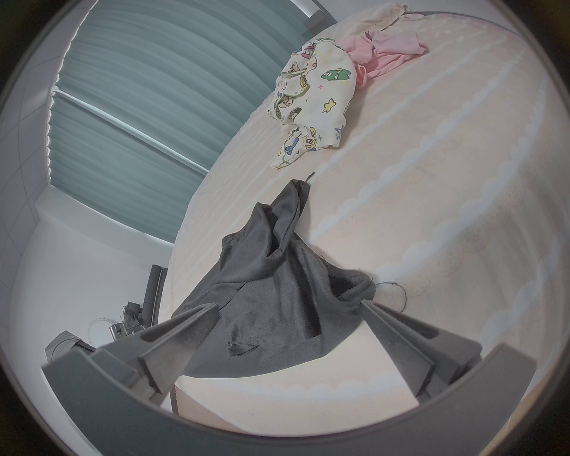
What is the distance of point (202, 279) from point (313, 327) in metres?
0.323

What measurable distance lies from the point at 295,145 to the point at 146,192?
218.3 cm

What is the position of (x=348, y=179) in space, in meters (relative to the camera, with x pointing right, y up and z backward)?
(0.074, 0.057, -0.165)

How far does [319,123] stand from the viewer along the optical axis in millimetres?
182

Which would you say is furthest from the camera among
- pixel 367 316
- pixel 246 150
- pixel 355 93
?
pixel 246 150

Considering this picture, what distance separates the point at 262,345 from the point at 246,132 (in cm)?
92.9

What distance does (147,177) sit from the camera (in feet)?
4.527

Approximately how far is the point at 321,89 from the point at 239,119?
1.430 metres

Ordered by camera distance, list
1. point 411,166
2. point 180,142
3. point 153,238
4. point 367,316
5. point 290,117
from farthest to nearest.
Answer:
point 153,238 → point 180,142 → point 290,117 → point 411,166 → point 367,316

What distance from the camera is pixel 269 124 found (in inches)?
19.48

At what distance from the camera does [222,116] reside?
1.175 meters

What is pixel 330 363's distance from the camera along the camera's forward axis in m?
0.102

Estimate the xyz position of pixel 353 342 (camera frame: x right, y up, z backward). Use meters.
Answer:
(0.055, -0.090, -0.099)

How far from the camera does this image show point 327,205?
17.4 cm

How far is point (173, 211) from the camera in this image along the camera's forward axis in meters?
1.834

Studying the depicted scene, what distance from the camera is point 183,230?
39.51 inches

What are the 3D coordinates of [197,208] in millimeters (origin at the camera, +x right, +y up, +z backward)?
(-544, 127, -881)

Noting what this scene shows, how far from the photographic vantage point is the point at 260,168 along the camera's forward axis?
35.8 cm

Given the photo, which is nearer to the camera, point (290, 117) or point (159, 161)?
point (290, 117)

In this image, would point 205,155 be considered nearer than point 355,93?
No

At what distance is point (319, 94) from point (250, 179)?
0.842 feet

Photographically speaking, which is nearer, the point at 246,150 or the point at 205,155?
the point at 246,150

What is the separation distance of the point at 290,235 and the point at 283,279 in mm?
47
